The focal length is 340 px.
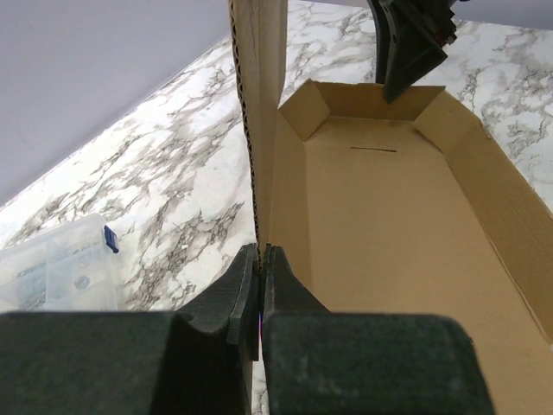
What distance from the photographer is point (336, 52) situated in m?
0.63

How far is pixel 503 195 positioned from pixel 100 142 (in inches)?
23.06

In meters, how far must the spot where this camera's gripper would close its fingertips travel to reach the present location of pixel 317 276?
0.17

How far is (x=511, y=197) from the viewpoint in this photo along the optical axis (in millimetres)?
312

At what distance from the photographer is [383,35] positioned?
39.8cm

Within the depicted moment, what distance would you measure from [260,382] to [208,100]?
59.7cm

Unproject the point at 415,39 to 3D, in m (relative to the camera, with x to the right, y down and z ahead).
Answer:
(0.147, -0.187, 0.364)

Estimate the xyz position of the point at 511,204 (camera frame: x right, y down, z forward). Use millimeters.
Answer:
(215, -7, 311)

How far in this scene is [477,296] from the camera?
0.29 m

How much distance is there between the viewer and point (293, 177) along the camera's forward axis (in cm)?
37.4

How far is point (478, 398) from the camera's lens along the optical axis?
0.096ft

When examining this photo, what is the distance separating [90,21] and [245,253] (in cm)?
57.3

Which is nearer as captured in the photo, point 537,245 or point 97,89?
point 537,245

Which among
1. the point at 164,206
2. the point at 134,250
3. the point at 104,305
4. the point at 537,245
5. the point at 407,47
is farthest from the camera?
the point at 164,206

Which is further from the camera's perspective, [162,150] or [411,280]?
[162,150]

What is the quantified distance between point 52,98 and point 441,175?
57.2cm

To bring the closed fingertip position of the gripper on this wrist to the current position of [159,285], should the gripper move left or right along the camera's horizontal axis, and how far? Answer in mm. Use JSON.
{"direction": "left", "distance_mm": 130}

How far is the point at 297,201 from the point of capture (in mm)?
359

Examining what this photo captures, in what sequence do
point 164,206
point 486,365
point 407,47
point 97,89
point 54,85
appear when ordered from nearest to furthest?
1. point 486,365
2. point 407,47
3. point 164,206
4. point 54,85
5. point 97,89

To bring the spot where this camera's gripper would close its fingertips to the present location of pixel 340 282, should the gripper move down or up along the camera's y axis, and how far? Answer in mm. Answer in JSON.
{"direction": "down", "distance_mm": 44}

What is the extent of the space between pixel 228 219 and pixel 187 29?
456 mm

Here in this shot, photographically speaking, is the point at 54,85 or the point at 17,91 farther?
the point at 54,85

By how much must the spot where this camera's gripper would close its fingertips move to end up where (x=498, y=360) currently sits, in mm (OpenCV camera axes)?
(174, 94, 106)

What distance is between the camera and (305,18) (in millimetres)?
735

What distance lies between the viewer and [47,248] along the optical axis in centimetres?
38.2

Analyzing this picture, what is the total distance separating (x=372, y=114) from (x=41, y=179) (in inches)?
20.38

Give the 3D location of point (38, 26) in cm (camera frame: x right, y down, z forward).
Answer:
(-33.8, -26.0, 47.0)
